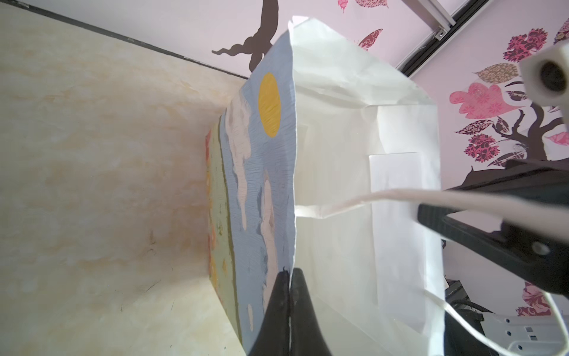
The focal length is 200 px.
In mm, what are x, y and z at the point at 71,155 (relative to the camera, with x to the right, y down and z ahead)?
(-338, -22, 313)

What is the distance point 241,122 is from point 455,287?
868 millimetres

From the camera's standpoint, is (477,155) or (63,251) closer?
(63,251)

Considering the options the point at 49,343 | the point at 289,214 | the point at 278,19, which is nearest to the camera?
the point at 289,214

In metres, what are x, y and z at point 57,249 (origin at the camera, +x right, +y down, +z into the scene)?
(-0.296, 0.095, 0.258)

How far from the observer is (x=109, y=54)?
43.5cm

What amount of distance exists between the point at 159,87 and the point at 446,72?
0.946 m

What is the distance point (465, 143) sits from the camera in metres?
0.693

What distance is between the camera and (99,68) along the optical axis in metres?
0.406

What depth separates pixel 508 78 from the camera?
60.6cm

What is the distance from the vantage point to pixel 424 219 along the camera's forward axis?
0.149m

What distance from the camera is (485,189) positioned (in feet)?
0.426

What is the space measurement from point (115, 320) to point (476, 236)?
38.9 cm

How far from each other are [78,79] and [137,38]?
21.4 centimetres

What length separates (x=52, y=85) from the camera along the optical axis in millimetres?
348

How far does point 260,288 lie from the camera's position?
117mm

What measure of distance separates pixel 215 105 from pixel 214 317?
0.435 metres

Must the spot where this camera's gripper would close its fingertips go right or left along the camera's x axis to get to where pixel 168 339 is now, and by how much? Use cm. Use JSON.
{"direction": "left", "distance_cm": 15.9}

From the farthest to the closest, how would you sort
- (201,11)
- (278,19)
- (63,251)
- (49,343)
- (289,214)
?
1. (278,19)
2. (201,11)
3. (63,251)
4. (49,343)
5. (289,214)

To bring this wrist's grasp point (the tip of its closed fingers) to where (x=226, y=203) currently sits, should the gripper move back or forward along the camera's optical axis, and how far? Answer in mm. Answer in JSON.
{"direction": "forward", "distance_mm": 79}

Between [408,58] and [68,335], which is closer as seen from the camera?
[68,335]

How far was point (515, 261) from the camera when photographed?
0.121m

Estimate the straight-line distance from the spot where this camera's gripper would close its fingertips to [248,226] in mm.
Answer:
49

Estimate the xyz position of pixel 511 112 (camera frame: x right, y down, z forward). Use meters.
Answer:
(0.681, -0.165, 0.602)

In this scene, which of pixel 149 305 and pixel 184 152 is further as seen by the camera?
pixel 184 152

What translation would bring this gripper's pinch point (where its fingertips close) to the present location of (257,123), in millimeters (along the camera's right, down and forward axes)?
(-17, -77, 24)

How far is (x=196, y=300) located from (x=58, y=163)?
286 mm
